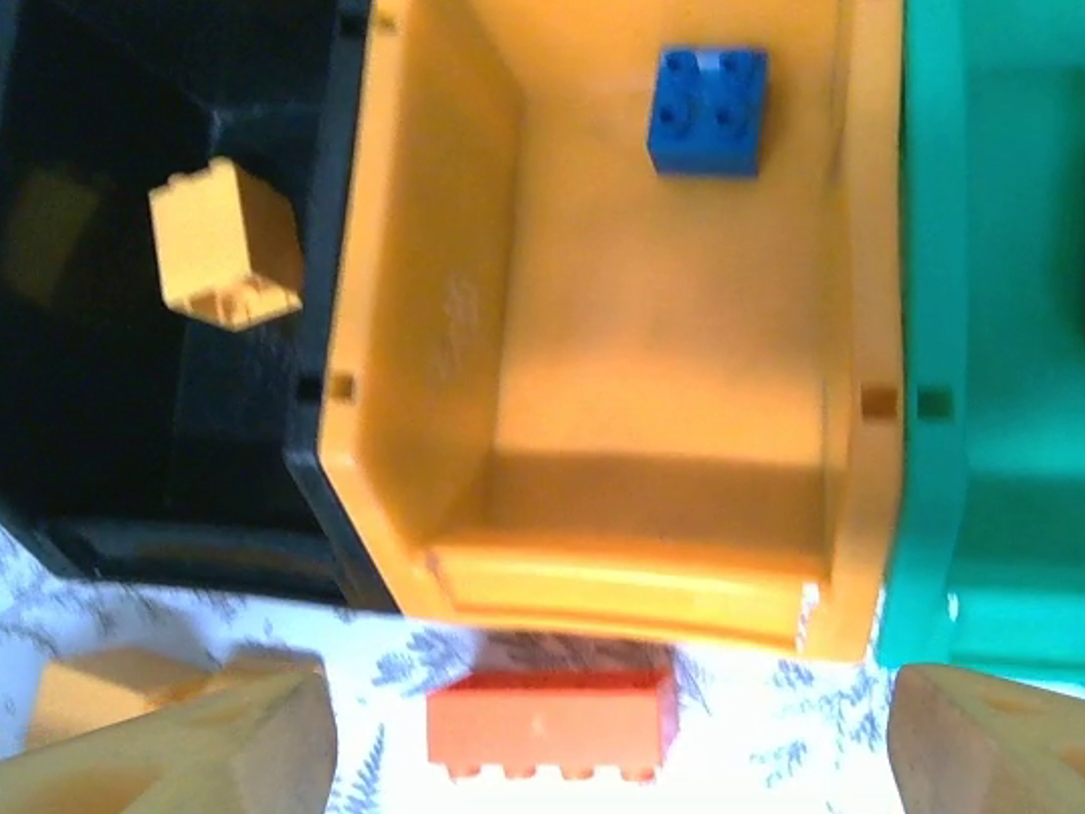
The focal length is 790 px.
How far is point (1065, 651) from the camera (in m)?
0.17
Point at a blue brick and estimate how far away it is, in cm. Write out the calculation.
Position in the image: (708, 110)
Opposite edges: (703, 176), (710, 49)
Apparent size = sqrt((710 - 703)^2 + (176 - 49)^2) = 127 px
Real size ≈ 3.5 cm
Distance from the camera = focal length * real size / apparent size = 790 * 3.5 / 127 = 21.8 cm
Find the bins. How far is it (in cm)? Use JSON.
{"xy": [869, 326], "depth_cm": 15.1}
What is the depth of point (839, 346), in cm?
17.6
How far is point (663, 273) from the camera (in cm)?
24.0
